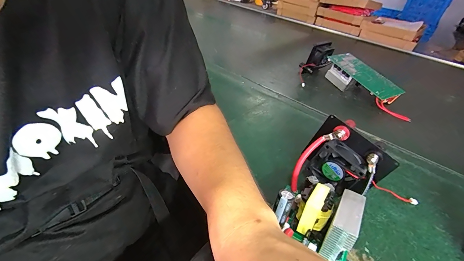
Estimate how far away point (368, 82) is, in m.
0.589
